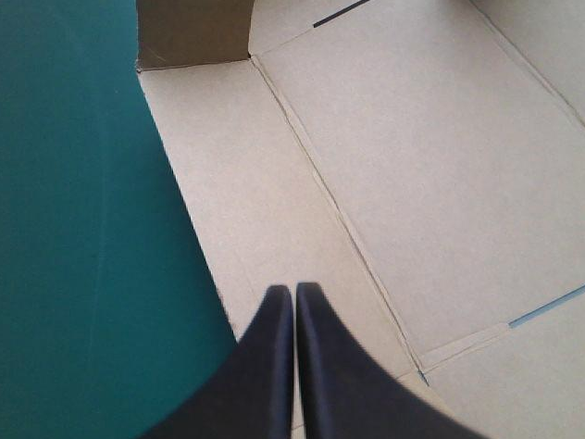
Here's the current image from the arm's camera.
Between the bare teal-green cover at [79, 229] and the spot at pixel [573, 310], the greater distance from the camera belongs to the bare teal-green cover at [79, 229].
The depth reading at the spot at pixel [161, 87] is 363 mm.
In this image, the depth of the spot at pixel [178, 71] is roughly 373 mm.
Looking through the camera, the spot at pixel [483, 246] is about 304 mm away.
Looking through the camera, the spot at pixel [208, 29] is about 351 mm away.
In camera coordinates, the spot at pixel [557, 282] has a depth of 288 mm.
